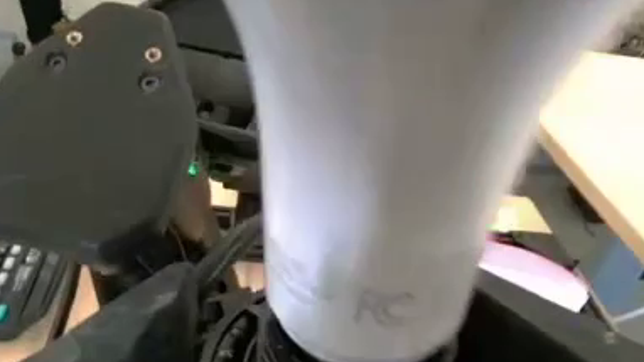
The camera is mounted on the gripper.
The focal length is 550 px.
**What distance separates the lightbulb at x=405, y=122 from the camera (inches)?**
approximately 2.2 inches

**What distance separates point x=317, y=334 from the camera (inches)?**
approximately 3.2 inches

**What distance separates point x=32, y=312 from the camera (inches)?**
approximately 19.0 inches

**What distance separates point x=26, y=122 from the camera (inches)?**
approximately 5.5 inches

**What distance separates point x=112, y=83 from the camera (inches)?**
approximately 6.0 inches

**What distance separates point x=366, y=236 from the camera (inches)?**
approximately 2.7 inches

